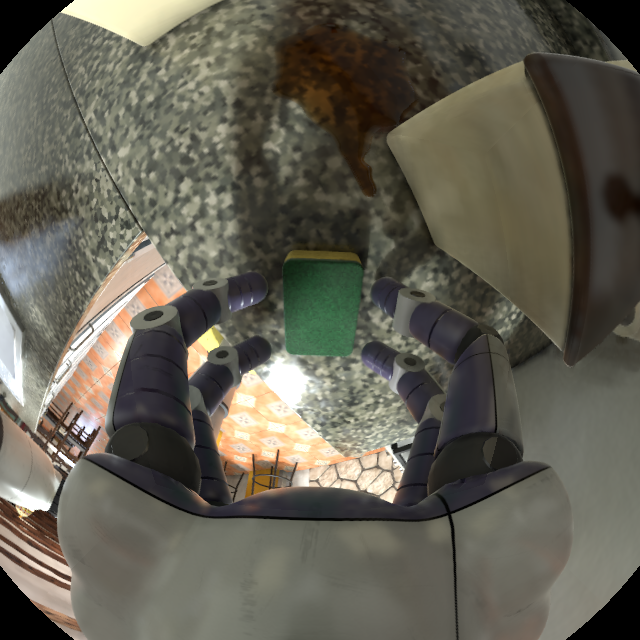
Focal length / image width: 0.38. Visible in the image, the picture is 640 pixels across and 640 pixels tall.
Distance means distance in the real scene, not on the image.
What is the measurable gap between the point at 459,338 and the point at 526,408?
0.260 m

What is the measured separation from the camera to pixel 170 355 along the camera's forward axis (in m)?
0.083

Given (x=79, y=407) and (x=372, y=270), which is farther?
(x=79, y=407)

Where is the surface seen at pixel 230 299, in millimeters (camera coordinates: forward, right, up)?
(158, -61, 14)

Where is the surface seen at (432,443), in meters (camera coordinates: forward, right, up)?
(0.112, 0.062, -0.068)

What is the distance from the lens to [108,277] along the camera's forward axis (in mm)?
227

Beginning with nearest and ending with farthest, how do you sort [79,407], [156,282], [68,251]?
[68,251]
[156,282]
[79,407]

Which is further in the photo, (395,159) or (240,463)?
(240,463)

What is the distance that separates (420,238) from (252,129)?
0.176 meters

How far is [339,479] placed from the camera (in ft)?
6.746

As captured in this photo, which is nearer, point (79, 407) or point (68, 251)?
point (68, 251)

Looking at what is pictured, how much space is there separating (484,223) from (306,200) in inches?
5.51

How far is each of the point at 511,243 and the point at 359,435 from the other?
0.364m

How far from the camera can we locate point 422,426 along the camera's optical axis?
131mm

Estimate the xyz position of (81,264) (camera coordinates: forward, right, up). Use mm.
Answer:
(205, -316, 74)

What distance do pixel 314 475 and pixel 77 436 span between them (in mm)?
3978

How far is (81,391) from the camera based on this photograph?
189.1 cm

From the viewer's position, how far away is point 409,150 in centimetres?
12.7

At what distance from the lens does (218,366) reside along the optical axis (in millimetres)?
167

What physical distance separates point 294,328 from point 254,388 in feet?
5.040

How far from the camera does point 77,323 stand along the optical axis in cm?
25.7

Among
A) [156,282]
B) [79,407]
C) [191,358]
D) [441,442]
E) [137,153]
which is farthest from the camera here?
[79,407]

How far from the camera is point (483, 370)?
0.251 ft
